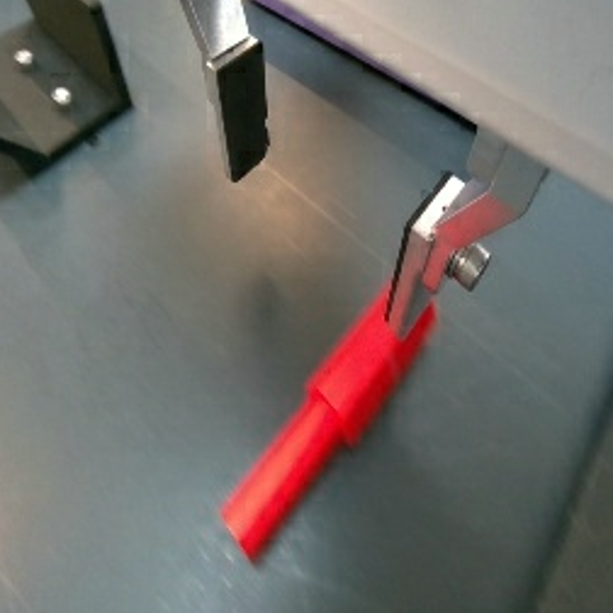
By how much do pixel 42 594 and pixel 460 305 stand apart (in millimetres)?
182

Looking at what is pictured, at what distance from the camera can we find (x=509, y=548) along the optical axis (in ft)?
0.431

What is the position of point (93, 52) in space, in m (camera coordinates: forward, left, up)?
(0.219, 0.126, 0.113)

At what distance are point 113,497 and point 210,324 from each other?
6.3 cm

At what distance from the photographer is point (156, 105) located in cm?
23.8

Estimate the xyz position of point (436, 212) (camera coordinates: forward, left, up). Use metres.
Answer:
(0.112, -0.038, 0.021)

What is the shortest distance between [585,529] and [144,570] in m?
0.145

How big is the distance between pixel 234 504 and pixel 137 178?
0.500ft

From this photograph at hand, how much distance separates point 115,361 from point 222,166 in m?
0.099

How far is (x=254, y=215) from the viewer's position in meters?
0.197

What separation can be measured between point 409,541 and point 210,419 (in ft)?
0.267

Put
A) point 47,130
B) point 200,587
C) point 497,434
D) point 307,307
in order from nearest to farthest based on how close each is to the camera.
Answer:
point 200,587 → point 497,434 → point 307,307 → point 47,130

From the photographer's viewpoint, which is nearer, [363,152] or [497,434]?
[497,434]

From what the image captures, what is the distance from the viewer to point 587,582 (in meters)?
0.114

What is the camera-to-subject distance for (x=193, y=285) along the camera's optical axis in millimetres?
178

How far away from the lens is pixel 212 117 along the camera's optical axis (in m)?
0.232

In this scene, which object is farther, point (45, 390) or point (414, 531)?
point (45, 390)

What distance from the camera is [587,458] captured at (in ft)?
0.474

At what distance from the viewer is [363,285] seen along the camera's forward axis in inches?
7.02

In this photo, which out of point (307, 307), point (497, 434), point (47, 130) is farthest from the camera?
point (47, 130)

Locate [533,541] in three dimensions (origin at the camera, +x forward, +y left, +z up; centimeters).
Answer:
(13.2, -7.9, -6.1)

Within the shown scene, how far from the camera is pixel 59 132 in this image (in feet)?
0.712
